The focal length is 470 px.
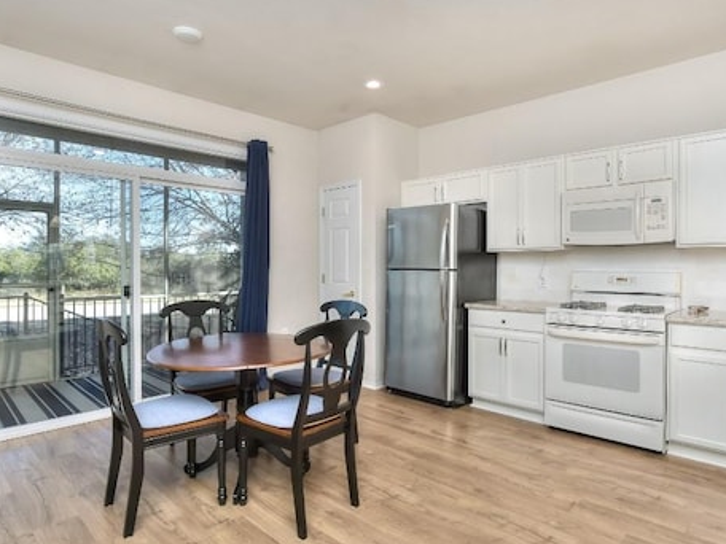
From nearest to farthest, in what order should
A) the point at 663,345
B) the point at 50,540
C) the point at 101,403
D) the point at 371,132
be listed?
the point at 50,540, the point at 663,345, the point at 101,403, the point at 371,132

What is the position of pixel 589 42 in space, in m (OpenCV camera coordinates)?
(1.49, -1.51, 3.07)

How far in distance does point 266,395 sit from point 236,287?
1.07 m

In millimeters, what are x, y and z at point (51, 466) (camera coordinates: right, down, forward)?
(-1862, 1168, 2772)

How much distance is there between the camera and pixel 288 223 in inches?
191

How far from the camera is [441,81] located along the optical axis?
3.76m

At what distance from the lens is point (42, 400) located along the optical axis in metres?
3.42

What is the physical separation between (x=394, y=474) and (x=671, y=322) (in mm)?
1957

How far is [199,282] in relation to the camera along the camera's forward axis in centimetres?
426

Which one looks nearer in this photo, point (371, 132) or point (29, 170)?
point (29, 170)

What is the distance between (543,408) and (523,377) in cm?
27

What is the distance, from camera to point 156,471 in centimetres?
272

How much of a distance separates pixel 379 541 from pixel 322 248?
3367mm

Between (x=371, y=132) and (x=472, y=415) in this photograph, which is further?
(x=371, y=132)

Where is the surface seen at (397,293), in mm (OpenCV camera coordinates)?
(321, 202, 4342)

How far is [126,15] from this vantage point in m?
2.77

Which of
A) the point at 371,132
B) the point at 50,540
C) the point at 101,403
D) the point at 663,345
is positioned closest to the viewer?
the point at 50,540

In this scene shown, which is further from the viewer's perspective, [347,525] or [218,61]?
[218,61]

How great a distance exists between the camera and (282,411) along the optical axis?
232 centimetres

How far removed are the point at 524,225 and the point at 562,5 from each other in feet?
5.56

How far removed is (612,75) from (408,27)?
5.92 ft

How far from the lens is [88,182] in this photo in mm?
3587

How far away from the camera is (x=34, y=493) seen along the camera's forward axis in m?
2.45
